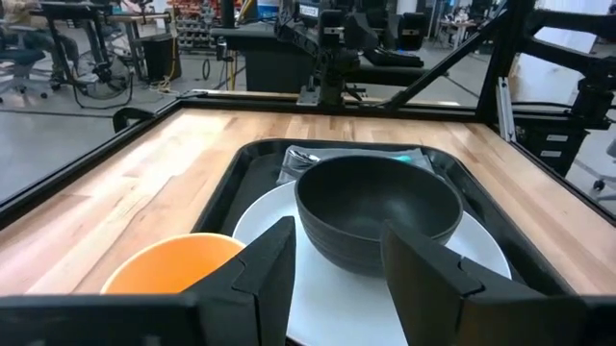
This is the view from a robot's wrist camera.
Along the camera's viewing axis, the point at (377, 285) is 12 inches out.
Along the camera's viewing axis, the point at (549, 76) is 121 inches out.
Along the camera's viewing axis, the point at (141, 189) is 16 inches out.
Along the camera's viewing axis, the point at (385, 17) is 20 inches out.
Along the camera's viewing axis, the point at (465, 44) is 26 inches out.
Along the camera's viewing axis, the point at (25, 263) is 12 inches out.
